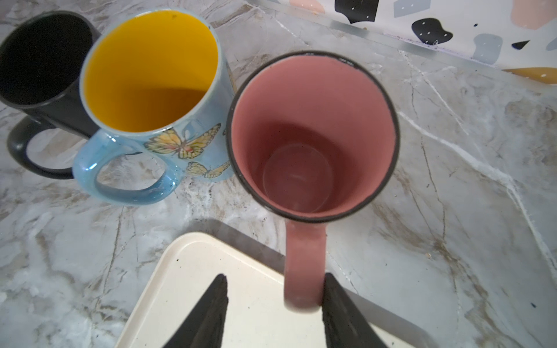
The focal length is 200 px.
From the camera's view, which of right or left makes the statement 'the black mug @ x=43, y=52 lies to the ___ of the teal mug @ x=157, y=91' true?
Left
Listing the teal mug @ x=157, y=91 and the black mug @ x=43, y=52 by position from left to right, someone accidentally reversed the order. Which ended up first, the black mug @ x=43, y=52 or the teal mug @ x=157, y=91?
The teal mug
